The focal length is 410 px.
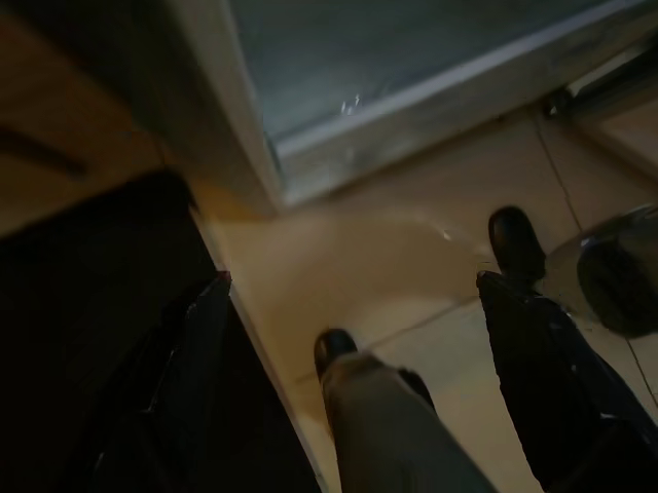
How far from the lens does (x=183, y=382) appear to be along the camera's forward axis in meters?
0.076

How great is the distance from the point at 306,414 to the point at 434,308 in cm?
25.8

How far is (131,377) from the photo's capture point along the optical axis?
6.9 cm

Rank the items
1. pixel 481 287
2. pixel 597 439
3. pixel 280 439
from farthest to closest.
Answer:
1. pixel 280 439
2. pixel 481 287
3. pixel 597 439

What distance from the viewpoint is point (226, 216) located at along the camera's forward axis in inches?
24.67

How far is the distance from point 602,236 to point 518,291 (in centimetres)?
34.0

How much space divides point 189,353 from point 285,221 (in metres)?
0.558

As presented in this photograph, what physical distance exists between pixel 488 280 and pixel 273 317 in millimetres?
551

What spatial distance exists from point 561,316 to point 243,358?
587mm

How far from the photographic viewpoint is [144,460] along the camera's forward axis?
6.5cm

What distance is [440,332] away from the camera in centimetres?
64.9

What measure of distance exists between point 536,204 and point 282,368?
481 millimetres

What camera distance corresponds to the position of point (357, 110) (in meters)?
0.352

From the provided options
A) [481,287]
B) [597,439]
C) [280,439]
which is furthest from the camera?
[280,439]

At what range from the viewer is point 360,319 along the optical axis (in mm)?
640

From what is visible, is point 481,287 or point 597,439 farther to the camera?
point 481,287

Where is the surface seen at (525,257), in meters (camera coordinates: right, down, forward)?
(0.301, 0.019, 0.635)

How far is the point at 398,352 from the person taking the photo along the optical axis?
0.643m

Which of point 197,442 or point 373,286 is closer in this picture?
point 197,442

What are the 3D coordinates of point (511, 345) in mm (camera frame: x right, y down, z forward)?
(40, 22, 90)

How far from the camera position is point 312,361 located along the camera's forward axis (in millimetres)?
632

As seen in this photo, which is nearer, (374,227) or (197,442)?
(197,442)

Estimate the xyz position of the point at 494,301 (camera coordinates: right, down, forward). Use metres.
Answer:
(0.039, 0.014, 0.099)
